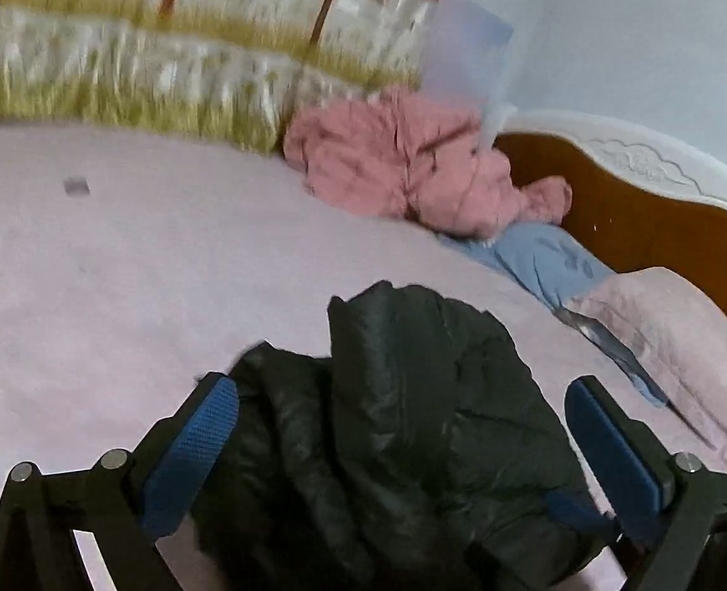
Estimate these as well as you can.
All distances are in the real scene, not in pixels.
dist point <405, 274> to point <378, 194>: 38.4 cm
distance point <525, 146> to point <233, 201>: 112.8 cm
lens-to-point <525, 146> distance: 133.8 cm
point <504, 163> → point <584, 342> length: 56.2 cm
depth at point <405, 274>: 73.2 cm
point <586, 145> to point <584, 342> depth separation: 41.5 cm
camera-to-point <233, 201> distance: 77.5 cm
